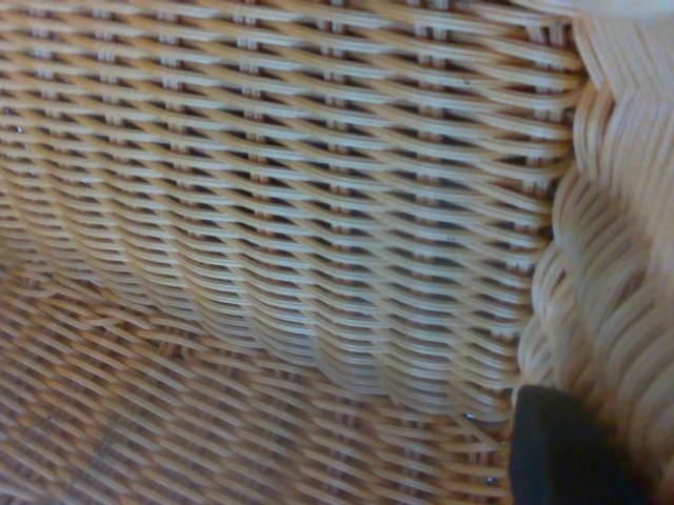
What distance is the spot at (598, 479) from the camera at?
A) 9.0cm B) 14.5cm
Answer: A)
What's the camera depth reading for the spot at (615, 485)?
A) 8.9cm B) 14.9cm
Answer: A)
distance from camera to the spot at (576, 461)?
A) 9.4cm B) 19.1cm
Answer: A)
